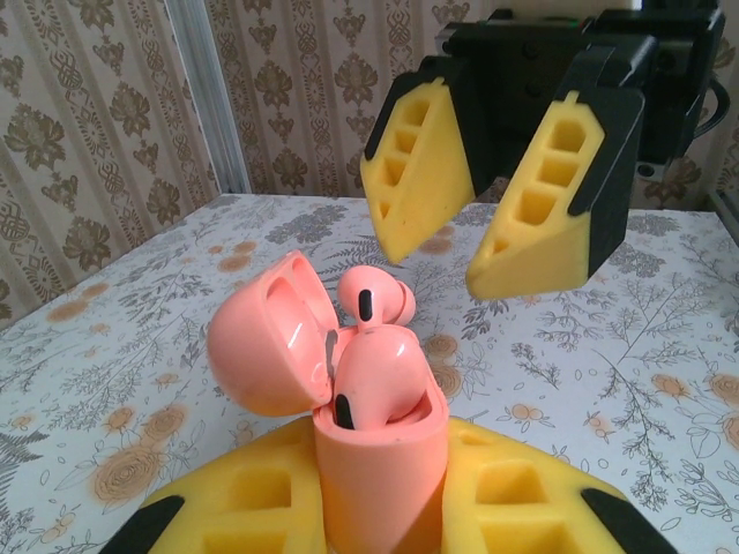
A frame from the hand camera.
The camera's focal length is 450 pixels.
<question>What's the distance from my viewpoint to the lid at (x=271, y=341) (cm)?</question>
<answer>The lid at (x=271, y=341) appears at a camera distance of 5.9 cm.</answer>
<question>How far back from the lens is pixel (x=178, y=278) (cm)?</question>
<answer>The z-distance from the camera to pixel (x=178, y=278) is 52.1 cm.</answer>
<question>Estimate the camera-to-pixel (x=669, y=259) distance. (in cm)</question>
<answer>Pixel (x=669, y=259) is at a depth of 44.7 cm.</answer>
